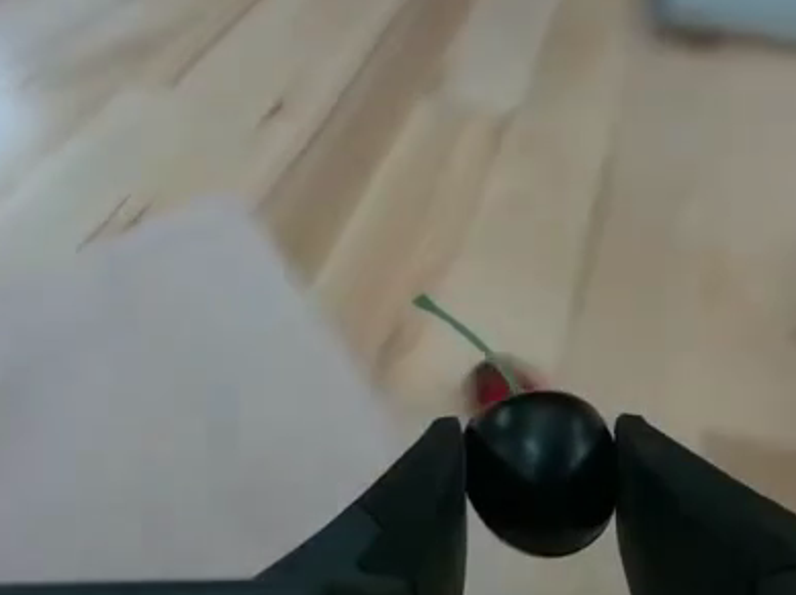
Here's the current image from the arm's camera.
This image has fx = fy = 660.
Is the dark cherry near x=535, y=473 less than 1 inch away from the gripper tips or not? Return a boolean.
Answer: true
